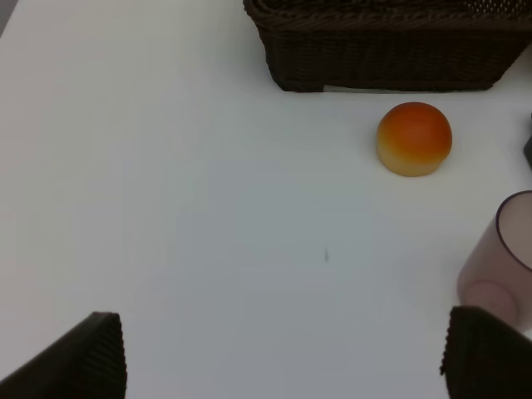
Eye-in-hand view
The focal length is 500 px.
If objects are stored in an array ordered by image column, with index 0 at the left, which gets index 0: the mauve cup or the peach?
the peach
Would sliding the mauve cup rightward in the image start closing the horizontal gap to the peach?
no
Which way should the dark basket at (x=391, y=58) be pushed to move it toward the middle of the photo, left or right?
left
If the photo is revealed on screen with a downward wipe, which of the mauve cup or the peach shows up first?
the peach
Trimming one side off the image so that the part of the dark basket at (x=391, y=58) is cut out, which side goes, the left or right?
right
